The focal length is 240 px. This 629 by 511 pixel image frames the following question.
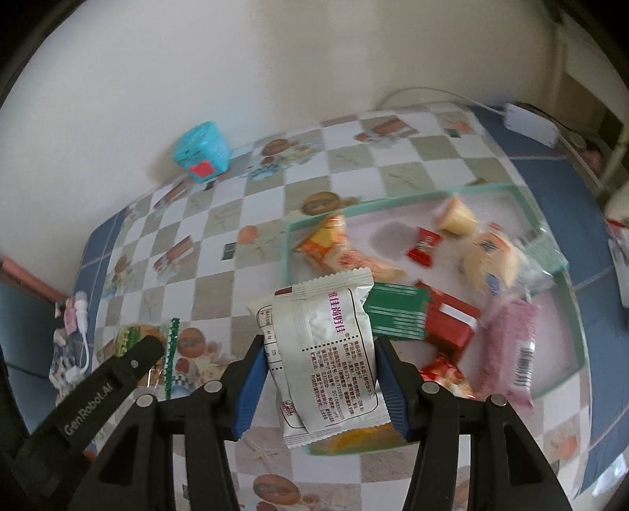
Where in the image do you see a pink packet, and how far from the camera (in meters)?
(511,346), 0.144 meters

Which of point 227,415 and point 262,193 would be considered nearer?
point 227,415

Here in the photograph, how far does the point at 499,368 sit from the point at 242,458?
264mm

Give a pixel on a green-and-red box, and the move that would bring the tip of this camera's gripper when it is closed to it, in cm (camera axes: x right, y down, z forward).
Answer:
[421, 318], offset (7.7, -0.5, 4.1)

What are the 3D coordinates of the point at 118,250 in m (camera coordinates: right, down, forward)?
(-0.456, -0.061, 0.411)

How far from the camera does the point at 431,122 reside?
0.317 metres

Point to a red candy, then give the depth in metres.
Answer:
[423, 246], 0.226 metres

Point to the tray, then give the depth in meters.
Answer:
[407,229], 0.252 meters

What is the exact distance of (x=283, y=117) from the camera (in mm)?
373

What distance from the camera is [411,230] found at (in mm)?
251

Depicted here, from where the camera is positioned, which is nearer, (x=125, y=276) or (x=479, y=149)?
(x=479, y=149)

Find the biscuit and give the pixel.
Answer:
[130,338]

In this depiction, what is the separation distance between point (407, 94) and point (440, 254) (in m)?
0.329

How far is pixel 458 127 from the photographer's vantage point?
0.993 ft

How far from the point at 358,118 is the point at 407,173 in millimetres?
162

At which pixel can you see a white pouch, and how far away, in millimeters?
(326,350), 104 millimeters

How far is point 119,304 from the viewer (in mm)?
340

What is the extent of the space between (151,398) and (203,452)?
3.4 centimetres

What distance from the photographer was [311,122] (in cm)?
38.3

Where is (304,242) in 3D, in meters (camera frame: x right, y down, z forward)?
(-0.014, -0.035, 0.247)

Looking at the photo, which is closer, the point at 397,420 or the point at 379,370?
the point at 397,420

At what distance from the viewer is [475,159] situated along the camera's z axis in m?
0.271

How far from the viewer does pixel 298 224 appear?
26.0 cm
